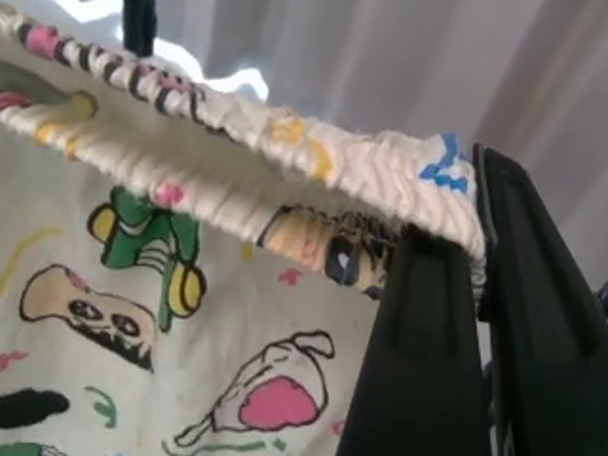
- From the camera, how far is point [415, 40]?
(A) 258.3cm
(B) 172.8cm
(C) 77.4cm
(D) 115.7cm
- (D)
- Could you estimate how far point [591, 73] is from the camera?
(A) 97.5cm
(B) 60.0cm
(C) 36.9cm
(D) 22.7cm
- (A)
- In three-dimensional space, how far apart are point [591, 73] and point [599, 187]?
(A) 112.5cm
(B) 10.9cm
(C) 23.8cm
(D) 51.8cm
- (C)
- depth of point [510, 124]
(A) 115.0cm
(B) 80.7cm
(C) 163.9cm
- (A)
